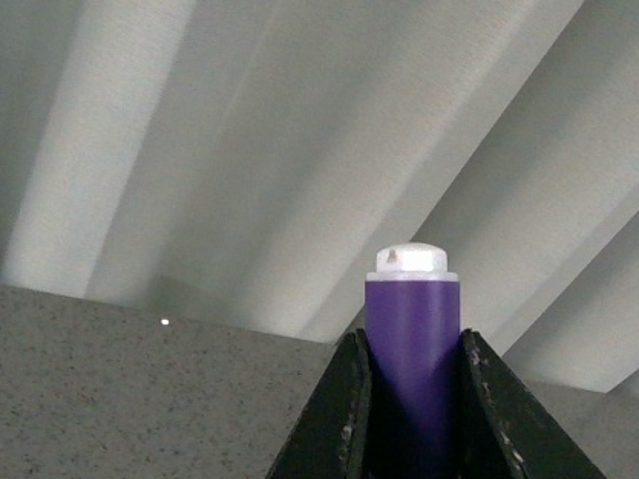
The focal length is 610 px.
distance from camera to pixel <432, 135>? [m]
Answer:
about 0.351 m
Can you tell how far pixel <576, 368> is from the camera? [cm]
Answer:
about 58.4 cm
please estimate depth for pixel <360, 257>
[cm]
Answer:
about 41.2 cm
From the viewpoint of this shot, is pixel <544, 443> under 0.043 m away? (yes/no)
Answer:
no
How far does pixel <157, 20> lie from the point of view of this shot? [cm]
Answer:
about 27.9 cm
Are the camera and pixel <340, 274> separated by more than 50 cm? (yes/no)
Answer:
no
